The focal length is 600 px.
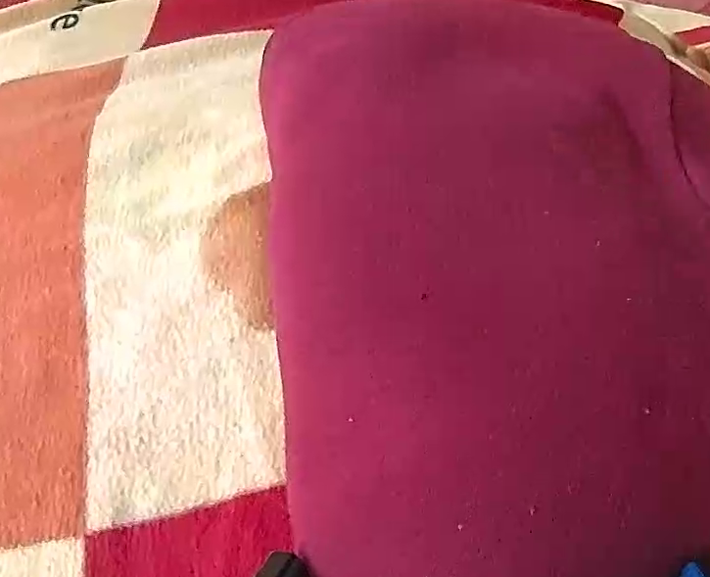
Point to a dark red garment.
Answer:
[551, 365]

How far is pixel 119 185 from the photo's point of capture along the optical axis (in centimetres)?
22.9

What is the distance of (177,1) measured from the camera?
13.28 inches

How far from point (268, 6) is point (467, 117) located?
0.733 ft

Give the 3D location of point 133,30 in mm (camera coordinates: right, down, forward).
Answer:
(-135, -154, 316)

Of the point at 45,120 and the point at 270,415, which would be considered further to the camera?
the point at 45,120

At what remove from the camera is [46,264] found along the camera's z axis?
21.4cm

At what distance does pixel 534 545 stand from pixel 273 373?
3.99 inches

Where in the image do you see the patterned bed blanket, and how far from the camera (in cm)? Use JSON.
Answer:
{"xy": [13, 385], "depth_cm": 18.7}

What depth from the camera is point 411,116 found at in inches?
6.47

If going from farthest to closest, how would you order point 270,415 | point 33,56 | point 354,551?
point 33,56
point 270,415
point 354,551

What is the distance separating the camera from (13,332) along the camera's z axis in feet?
0.653

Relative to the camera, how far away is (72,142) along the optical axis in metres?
0.242

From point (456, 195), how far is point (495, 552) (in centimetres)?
8.6

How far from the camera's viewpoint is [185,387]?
0.183 metres

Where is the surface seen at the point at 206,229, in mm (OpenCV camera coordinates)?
(-54, -23, 215)

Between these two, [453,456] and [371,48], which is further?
[371,48]

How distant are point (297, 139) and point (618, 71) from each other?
0.110 meters

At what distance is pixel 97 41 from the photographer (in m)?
0.308
